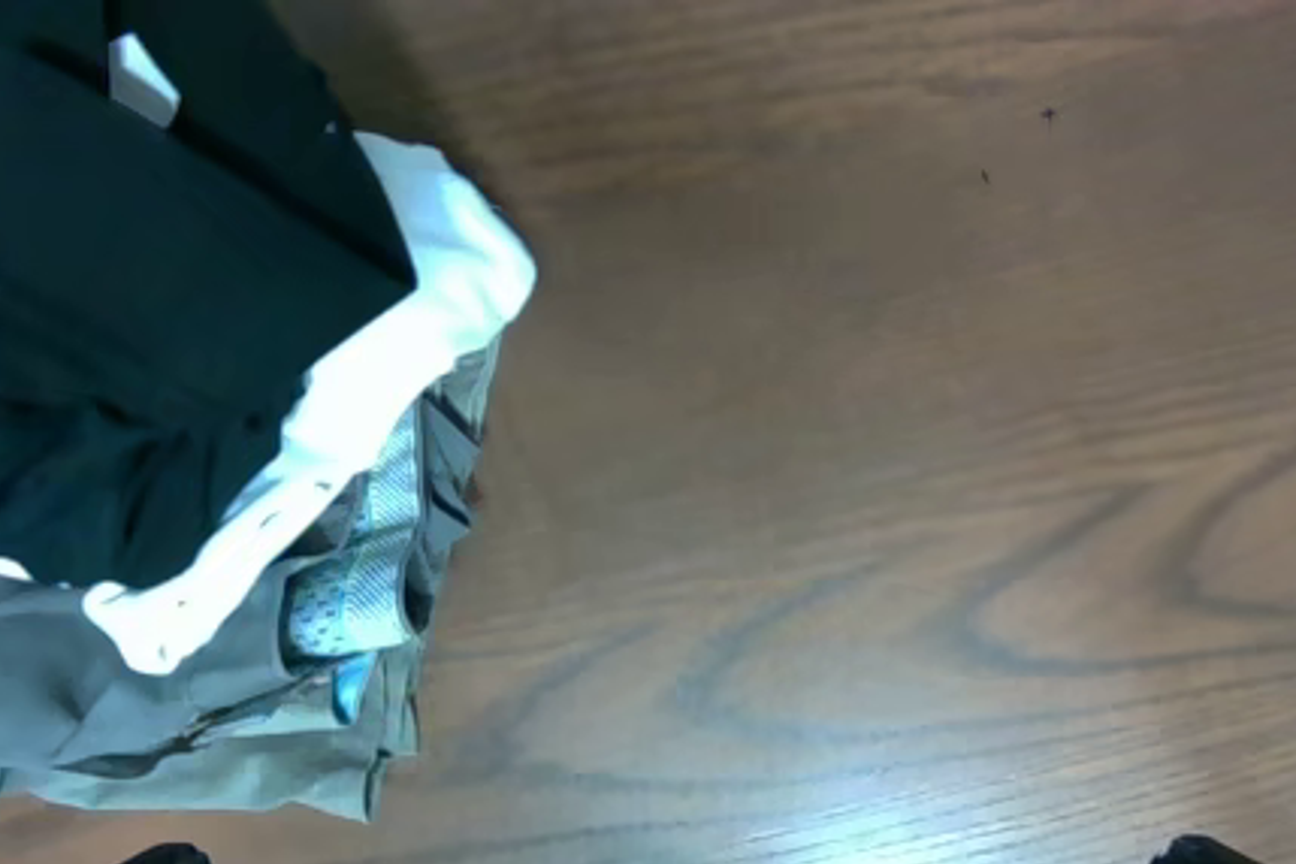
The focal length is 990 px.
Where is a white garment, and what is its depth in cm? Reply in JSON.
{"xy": [370, 376], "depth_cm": 35.2}
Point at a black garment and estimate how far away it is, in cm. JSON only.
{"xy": [34, 285], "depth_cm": 25.6}
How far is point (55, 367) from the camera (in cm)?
26.5
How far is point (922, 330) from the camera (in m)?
0.416
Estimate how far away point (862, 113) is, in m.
0.419
